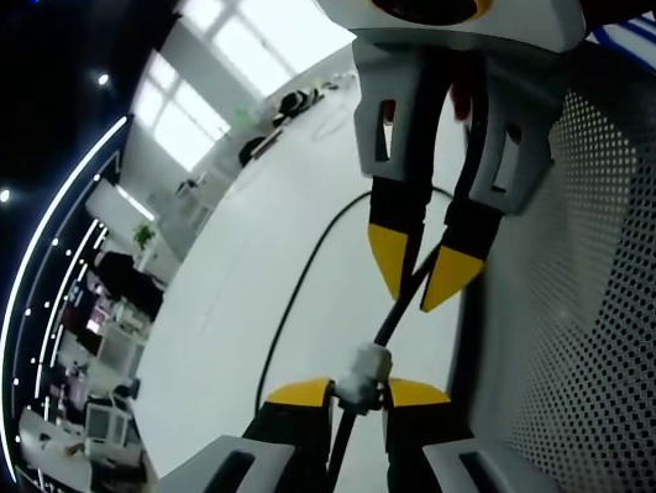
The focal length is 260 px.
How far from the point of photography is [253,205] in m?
0.853

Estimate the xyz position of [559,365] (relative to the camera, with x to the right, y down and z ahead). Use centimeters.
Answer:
(19.9, 10.2, 14.2)

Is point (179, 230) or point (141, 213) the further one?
point (141, 213)

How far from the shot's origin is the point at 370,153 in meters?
0.110

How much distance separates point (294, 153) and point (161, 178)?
4561 mm

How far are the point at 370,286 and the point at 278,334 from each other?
0.559 feet

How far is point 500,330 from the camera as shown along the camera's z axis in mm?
200

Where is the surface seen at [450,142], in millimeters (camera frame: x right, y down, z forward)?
(218, -194, 414)

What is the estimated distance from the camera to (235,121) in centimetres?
286.6

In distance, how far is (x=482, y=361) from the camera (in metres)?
0.195

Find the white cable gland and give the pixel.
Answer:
(363,368)

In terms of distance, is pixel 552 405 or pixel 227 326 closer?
pixel 552 405

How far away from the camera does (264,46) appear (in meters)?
1.995

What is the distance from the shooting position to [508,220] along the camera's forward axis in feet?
0.846

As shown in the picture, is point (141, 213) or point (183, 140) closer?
point (183, 140)

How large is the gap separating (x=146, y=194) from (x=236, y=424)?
595.5cm

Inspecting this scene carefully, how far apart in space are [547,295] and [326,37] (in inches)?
100.63

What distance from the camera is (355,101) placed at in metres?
0.928
